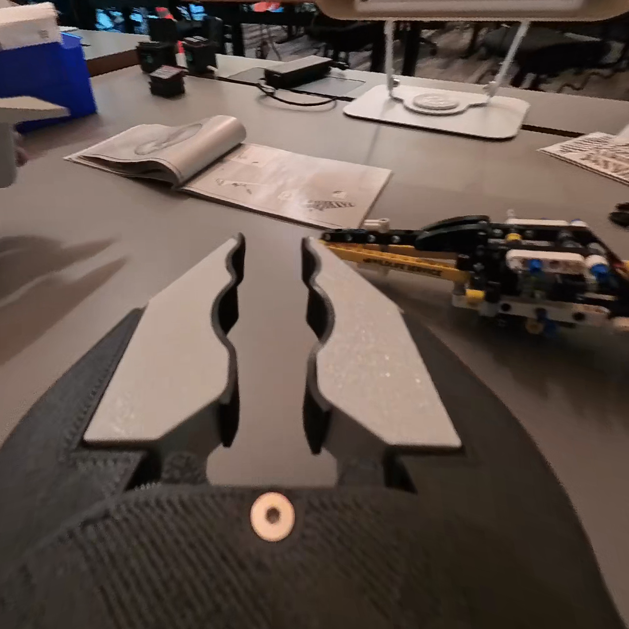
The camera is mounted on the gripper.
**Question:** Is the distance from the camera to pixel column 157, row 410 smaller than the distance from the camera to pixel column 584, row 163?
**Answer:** Yep

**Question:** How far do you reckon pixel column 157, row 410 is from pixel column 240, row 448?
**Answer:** About 12.3 centimeters

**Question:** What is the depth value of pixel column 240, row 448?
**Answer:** About 18.2 centimeters

